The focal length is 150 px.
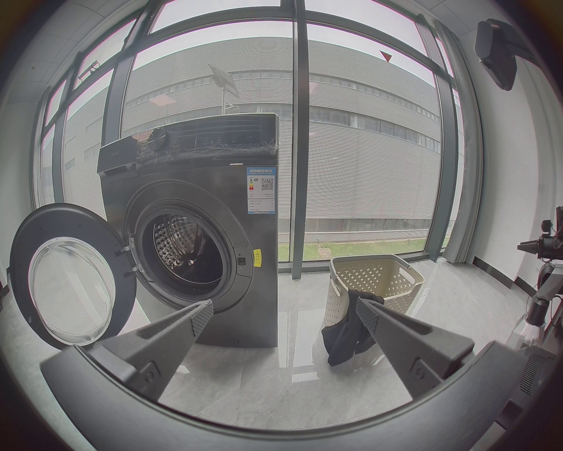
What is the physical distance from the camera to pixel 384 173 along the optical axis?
3.242 ft

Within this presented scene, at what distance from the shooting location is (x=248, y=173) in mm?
333

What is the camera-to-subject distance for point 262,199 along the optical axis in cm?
35.5

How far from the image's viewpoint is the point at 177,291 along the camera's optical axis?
1.445 feet

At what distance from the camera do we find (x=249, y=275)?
16.55 inches

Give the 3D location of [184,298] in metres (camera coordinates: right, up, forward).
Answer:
(-0.335, -0.255, 0.443)

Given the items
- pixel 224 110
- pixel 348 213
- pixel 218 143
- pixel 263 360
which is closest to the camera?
pixel 218 143

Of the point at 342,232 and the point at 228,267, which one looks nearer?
the point at 228,267

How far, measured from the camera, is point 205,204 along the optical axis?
0.353 m

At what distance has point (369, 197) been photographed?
1.041 metres

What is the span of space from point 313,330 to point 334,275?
1.121 ft

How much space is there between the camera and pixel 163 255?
49.1cm

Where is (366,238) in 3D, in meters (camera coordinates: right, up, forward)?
(0.703, -0.110, 1.154)

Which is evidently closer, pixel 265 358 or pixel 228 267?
pixel 228 267

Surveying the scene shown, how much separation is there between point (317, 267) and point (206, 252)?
0.832 meters

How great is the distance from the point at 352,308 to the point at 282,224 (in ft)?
2.353

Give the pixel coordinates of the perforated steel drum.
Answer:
(183, 250)

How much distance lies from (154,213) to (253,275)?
33.5 centimetres
